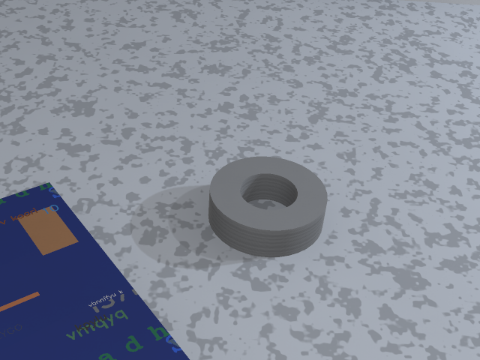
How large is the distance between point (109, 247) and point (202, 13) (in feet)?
0.97

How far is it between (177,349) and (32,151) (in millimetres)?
189

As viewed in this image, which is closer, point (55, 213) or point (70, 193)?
point (55, 213)

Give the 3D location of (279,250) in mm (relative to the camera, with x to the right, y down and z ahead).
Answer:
(21, 37, 378)

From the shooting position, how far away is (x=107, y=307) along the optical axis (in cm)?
32.4

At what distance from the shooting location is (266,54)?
56.1cm

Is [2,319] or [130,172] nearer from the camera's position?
[2,319]

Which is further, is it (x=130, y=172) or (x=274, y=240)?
(x=130, y=172)

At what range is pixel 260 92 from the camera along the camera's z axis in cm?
51.5

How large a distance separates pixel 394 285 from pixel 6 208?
0.20m

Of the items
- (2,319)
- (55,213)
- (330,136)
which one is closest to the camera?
(2,319)

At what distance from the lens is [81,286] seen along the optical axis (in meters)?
0.33

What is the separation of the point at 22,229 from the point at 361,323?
0.17 m

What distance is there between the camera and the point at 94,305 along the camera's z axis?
1.065ft

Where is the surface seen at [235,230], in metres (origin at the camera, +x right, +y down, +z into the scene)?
(-0.003, 0.027, 0.377)

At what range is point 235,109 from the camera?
494 mm

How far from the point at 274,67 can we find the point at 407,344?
0.27 meters

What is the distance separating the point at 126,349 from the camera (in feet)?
1.01

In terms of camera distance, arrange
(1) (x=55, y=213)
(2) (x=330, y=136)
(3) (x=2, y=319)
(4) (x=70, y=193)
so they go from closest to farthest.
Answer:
1. (3) (x=2, y=319)
2. (1) (x=55, y=213)
3. (4) (x=70, y=193)
4. (2) (x=330, y=136)

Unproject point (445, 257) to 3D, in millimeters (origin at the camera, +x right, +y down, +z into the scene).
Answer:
(112, 42, 390)

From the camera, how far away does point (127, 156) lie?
44.3 cm

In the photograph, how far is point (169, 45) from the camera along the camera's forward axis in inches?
22.13

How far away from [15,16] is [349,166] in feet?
1.02
